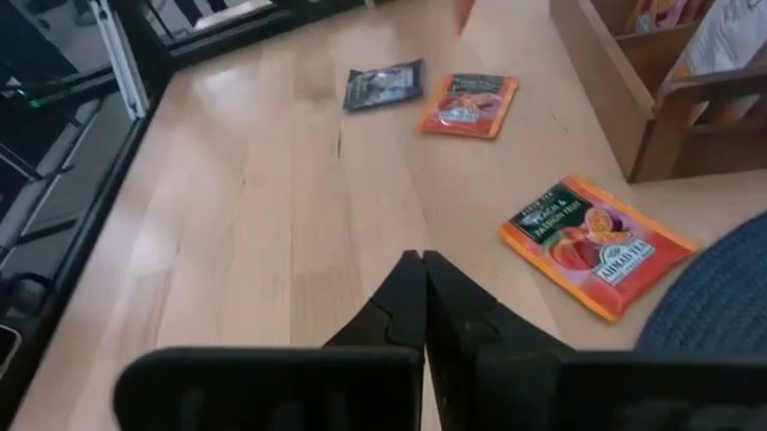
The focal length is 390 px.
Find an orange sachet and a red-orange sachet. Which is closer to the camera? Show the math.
Orange sachet: at (603, 250), depth ≈ 20.3 cm
Red-orange sachet: at (467, 108), depth ≈ 31.1 cm
Compare the depths: 20.3 < 31.1
Answer: orange sachet
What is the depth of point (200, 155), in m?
0.383
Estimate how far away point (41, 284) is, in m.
0.309
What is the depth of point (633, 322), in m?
0.180
